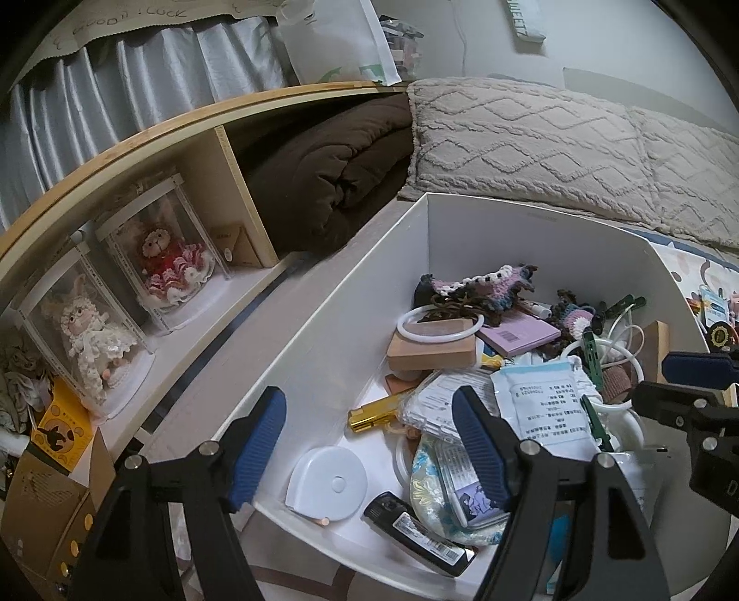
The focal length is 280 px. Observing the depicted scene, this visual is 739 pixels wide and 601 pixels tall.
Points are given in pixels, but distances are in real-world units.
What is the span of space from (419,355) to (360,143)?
0.404m

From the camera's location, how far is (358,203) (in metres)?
0.496

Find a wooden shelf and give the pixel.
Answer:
(139,153)

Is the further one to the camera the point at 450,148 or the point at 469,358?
the point at 450,148

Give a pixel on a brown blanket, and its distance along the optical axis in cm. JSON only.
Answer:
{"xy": [333, 167], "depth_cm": 39.9}

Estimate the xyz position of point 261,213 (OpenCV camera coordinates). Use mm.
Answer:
(-168, -167, 413)

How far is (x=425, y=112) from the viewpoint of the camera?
0.562 m

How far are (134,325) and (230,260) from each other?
203 mm

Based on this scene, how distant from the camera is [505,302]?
0.243 m

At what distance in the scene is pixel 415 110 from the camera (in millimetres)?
580

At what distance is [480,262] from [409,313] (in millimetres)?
104

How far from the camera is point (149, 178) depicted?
287 millimetres

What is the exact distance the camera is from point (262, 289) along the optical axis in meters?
0.428

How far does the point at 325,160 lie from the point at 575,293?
39.5cm

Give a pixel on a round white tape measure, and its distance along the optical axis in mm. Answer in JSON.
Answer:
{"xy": [326, 482], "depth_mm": 156}

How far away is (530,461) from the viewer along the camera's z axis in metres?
0.062

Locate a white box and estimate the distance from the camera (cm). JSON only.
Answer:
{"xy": [531, 231], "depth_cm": 25.1}

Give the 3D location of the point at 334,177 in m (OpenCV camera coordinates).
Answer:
(-0.050, -0.220, 0.404)

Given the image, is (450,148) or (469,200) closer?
(469,200)

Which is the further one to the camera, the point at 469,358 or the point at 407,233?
the point at 407,233

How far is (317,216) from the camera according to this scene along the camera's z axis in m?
0.408
